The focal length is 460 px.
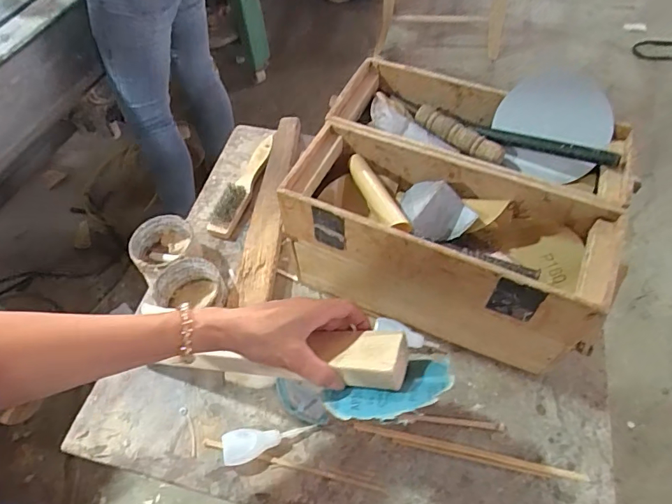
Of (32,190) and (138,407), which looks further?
(32,190)

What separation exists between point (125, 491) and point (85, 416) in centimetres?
67.4

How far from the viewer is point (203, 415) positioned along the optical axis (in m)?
0.514

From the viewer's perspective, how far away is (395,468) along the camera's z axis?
0.478 m

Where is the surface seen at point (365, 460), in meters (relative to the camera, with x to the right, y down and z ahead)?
(0.030, 0.218, 0.481)

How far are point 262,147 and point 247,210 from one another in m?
0.123

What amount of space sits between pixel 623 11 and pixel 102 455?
2639mm

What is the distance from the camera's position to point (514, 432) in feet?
1.622

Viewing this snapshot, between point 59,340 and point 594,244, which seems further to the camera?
point 594,244

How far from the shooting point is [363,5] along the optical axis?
2.250 m

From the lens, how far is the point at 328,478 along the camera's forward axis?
473 mm

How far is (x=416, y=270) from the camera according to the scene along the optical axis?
0.454 m

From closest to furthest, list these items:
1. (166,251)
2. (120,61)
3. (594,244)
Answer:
(594,244), (166,251), (120,61)

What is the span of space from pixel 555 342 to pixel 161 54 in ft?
3.183

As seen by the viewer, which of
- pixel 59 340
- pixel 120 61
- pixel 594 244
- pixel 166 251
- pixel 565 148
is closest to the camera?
pixel 59 340

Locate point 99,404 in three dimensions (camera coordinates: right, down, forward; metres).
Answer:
(-0.267, 0.172, 0.521)

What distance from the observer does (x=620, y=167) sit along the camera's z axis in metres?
0.476

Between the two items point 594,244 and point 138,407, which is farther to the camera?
point 138,407

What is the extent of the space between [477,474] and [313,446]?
0.172 metres

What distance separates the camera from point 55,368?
0.337m

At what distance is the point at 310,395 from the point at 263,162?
36.2 centimetres

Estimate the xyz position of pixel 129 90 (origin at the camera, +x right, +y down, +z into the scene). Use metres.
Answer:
(-0.470, -0.367, 1.049)

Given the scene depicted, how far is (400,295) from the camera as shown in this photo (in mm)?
514
